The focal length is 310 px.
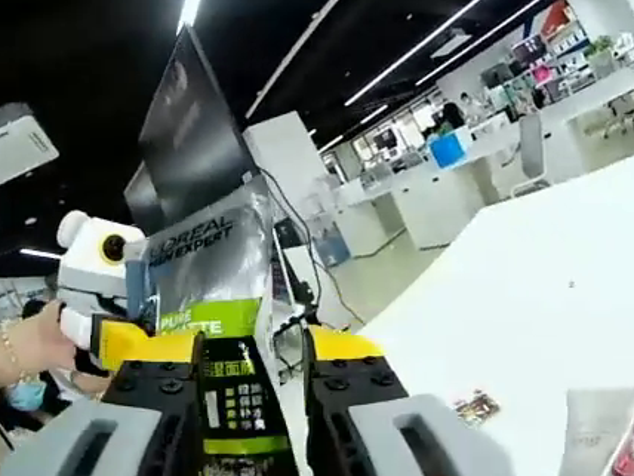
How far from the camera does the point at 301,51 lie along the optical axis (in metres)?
3.028

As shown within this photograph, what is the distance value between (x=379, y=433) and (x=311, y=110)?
5315 mm

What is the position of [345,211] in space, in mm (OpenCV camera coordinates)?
(359, -322, 3852)

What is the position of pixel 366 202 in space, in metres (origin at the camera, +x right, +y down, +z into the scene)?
(0.615, -0.422, 3.798)

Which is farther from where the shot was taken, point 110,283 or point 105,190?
point 105,190

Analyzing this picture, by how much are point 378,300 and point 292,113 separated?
334.3cm

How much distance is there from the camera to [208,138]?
58.2cm

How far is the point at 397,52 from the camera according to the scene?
13.148 feet

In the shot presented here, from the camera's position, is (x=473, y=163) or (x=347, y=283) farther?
(x=347, y=283)

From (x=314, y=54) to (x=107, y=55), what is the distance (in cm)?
234.7

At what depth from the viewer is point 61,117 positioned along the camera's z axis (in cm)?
194.9

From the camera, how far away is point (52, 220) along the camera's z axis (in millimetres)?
3592

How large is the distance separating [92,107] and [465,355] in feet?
10.233

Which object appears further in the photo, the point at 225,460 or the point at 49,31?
the point at 49,31

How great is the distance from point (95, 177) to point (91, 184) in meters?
0.210

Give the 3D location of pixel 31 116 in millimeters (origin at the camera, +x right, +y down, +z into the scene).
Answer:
(-2095, -850, 1461)

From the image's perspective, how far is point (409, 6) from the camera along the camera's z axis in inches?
111.68

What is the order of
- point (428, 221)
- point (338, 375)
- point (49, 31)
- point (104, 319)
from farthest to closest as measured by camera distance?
point (428, 221)
point (49, 31)
point (104, 319)
point (338, 375)

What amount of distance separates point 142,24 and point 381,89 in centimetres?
439.8

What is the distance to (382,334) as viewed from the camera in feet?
2.253

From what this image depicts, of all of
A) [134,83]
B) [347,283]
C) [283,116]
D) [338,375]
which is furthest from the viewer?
[283,116]

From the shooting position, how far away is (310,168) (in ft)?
14.465

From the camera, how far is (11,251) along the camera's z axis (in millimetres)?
3222
